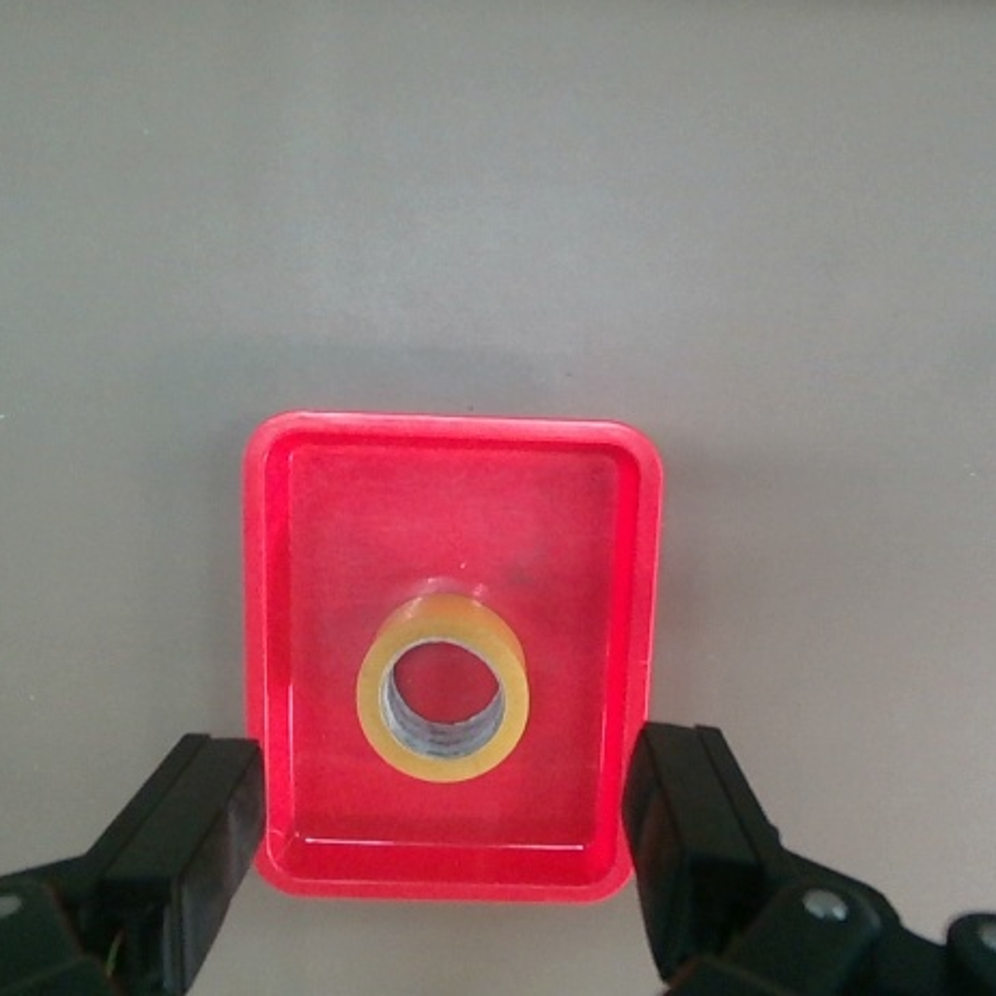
the tape @ (420, 747) how wide
=> 110 mm
Give me the direct distance from the tape @ (420, 747) to the red tray @ (525, 517).
=> 168 mm
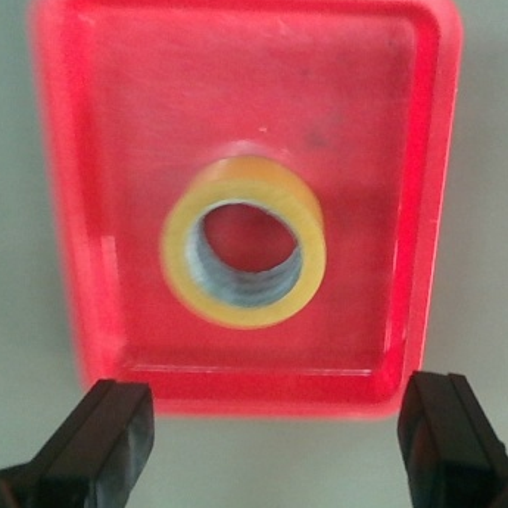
Give me the direct distance from the red tray @ (174, 71) to the tape @ (230, 296).
=> 163 mm
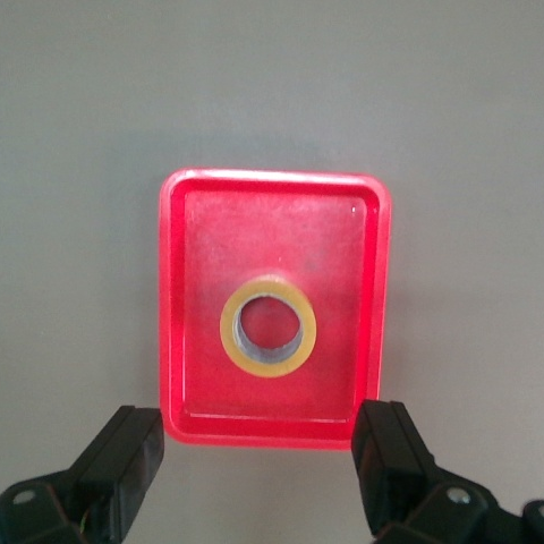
Give me the direct distance from the tape @ (255, 359) to the red tray @ (272, 274).
=> 105 mm
